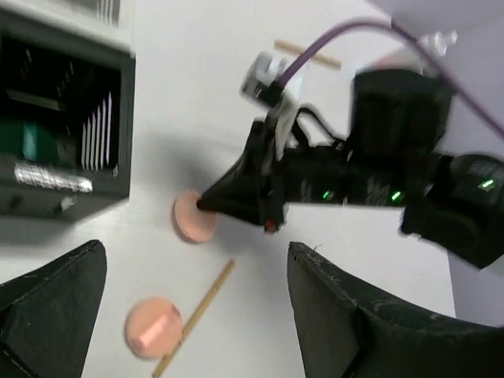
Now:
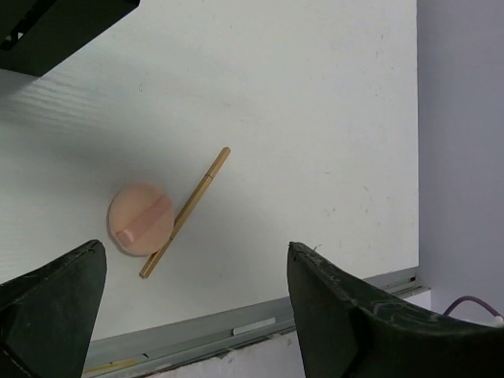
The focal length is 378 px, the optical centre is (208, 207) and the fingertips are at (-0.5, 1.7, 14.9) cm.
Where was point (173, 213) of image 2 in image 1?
[182, 321]
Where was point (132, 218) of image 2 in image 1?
[145, 326]
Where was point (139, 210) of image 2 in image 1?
[151, 319]
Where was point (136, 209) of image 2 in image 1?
[149, 319]
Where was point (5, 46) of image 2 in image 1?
[56, 212]
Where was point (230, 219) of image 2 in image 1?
[237, 323]
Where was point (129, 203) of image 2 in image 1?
[143, 314]
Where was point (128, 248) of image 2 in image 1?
[142, 353]
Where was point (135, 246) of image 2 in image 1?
[148, 350]
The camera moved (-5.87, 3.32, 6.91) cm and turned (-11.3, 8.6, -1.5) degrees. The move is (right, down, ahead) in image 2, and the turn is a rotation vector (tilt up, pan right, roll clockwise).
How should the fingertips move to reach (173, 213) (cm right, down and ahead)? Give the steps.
Same point in image 1: (182, 321)
Lens distortion: small
With the camera's turn undone = (182, 321) rotated by (11.3, -8.6, 1.5) degrees = (124, 243)
Disparity in x = 124 - 173 = -49 px
Pixels from centre = 124 - 208 = -84 px
Depth = (focal length * move right - pixels from centre * move ahead) / disparity = (378 * (-5.87) - (-84) * 6.91) / (-49) = (-2218.86 - (-580.44)) / (-49) = -1638.42 / (-49) = 33.4 cm
Right of the camera = (x - centre x) * depth / focal length = (173 - 208) * 33.4 / 378 = -3.1 cm
Down from the camera = (y - centre y) * depth / focal length = (213 - 207) * 33.4 / 378 = 0.5 cm
Offset = (right, down, depth) - fingertips = (-3.1, 0.5, 33.4) - (-0.5, 1.7, 14.9) = (-2.6, -1.2, 18.5) cm
Between the fingers? no
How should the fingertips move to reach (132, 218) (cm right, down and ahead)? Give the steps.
Same point in image 1: (145, 326)
Lens distortion: small
With the camera's turn undone = (145, 326) rotated by (11.3, -8.6, 1.5) degrees = (86, 248)
Disparity in x = 86 - 132 = -46 px
Pixels from centre = 86 - 208 = -122 px
Depth = (focal length * move right - pixels from centre * move ahead) / disparity = (378 * (-5.87) - (-122) * 6.91) / (-46) = (-2218.86 - (-843.02)) / (-46) = -1375.84 / (-46) = 29.9 cm
Right of the camera = (x - centre x) * depth / focal length = (132 - 208) * 29.9 / 378 = -6.0 cm
Down from the camera = (y - centre y) * depth / focal length = (218 - 207) * 29.9 / 378 = 0.9 cm
Offset = (right, down, depth) - fingertips = (-6.0, 0.9, 29.9) - (-0.5, 1.7, 14.9) = (-5.5, -0.8, 15.0) cm
Between the fingers? no
